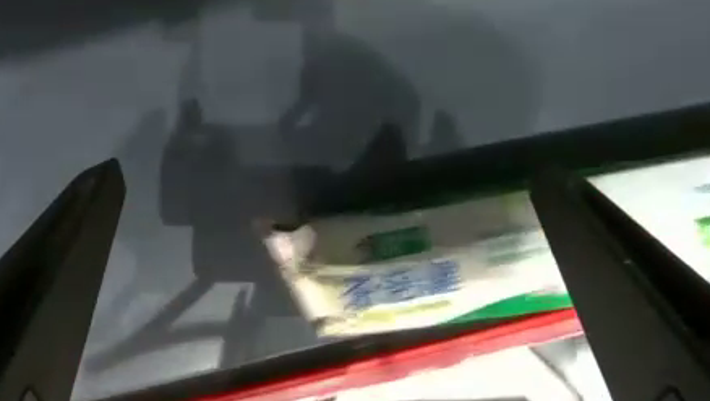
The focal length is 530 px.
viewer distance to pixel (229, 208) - 7.8 in.
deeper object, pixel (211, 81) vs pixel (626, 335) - Pixel (211, 81).
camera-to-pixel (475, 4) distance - 8.1 in.
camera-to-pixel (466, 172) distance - 8.2 in.
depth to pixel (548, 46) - 8.2 in.
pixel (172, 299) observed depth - 7.6 in.
